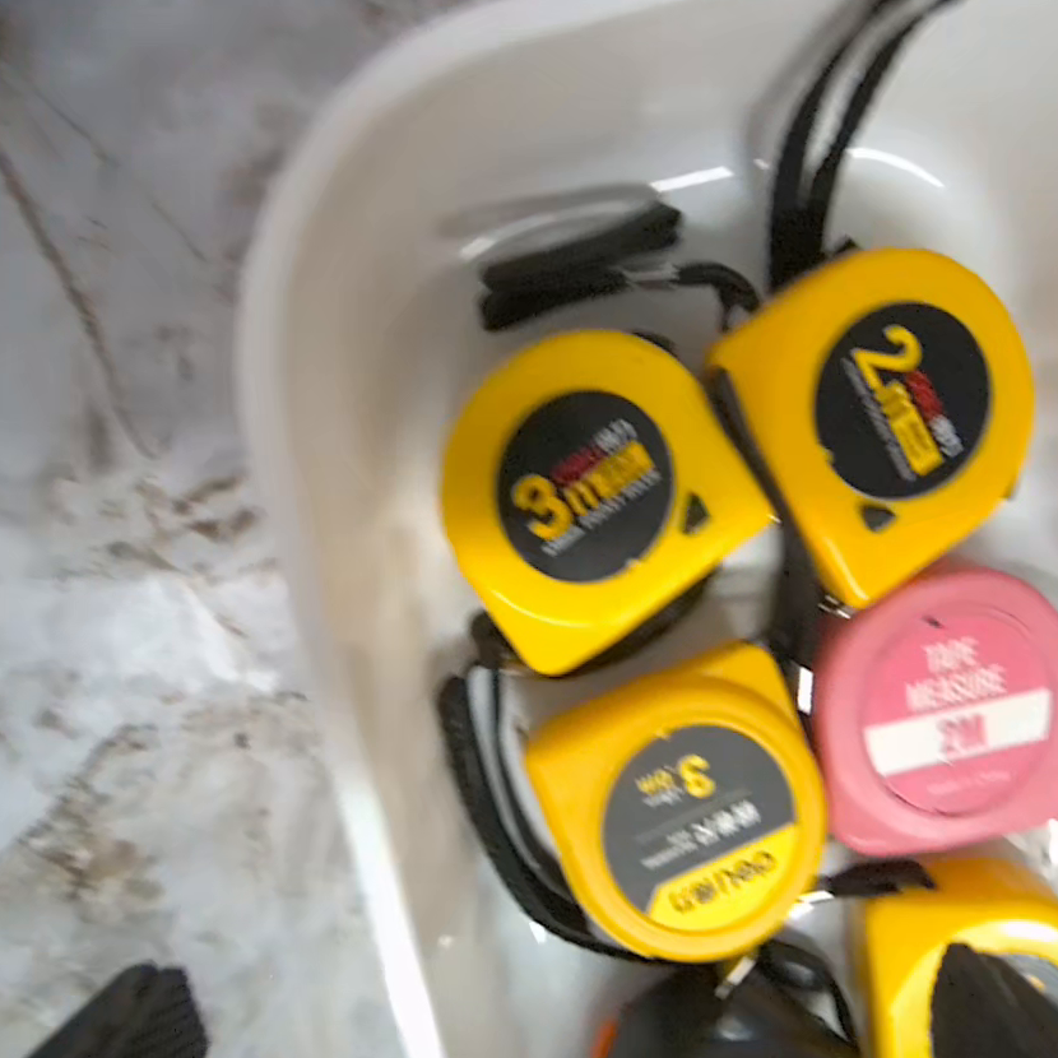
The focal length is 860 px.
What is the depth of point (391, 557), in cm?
18.6
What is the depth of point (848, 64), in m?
0.145
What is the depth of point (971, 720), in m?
0.184
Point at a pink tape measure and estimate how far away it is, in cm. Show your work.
Pixel: (950, 680)
Endpoints: (925, 577), (972, 843)
Apparent size = sqrt((972 - 925)^2 + (843 - 577)^2) = 270 px
True size ≈ 5.6 cm
Depth = focal length * true size / apparent size = 860 * 5.6 / 270 = 17.8 cm
